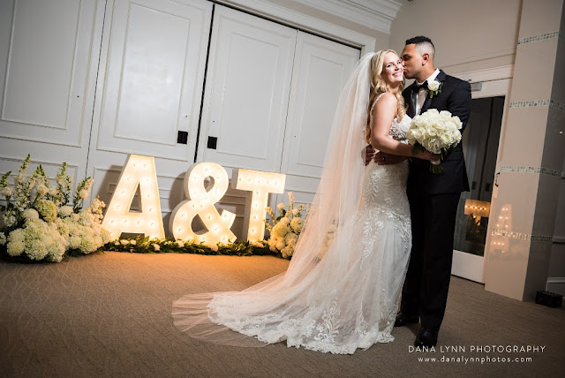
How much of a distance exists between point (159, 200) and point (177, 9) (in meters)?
2.21

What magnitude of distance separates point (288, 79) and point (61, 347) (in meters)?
4.69

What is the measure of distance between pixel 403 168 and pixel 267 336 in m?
1.29

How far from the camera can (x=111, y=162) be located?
16.6ft

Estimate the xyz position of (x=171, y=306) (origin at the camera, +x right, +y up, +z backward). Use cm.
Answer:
(-70, -74, -293)

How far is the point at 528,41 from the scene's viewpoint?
15.5 feet

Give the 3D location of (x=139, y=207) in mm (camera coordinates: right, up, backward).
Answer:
(-1625, -205, -5250)

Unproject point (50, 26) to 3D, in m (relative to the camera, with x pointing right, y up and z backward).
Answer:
(-2.34, 1.63, -4.68)

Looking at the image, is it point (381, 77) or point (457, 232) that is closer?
point (381, 77)

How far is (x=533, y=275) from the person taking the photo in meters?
4.53

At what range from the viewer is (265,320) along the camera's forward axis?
8.48 feet

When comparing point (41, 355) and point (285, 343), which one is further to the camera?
point (285, 343)

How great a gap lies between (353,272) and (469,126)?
356 centimetres

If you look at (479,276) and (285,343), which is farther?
(479,276)

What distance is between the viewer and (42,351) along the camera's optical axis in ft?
6.68

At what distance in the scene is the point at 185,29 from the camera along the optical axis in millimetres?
5379

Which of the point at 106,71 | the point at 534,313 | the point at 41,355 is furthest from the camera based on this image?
the point at 106,71

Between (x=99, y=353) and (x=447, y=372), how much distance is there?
5.58ft

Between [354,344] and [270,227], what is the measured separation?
3.44 metres

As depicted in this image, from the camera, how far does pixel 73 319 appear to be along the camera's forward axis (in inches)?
97.8

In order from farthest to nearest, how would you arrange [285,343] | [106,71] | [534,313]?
[106,71] → [534,313] → [285,343]

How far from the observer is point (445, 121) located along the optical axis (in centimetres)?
246

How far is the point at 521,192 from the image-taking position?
461 centimetres
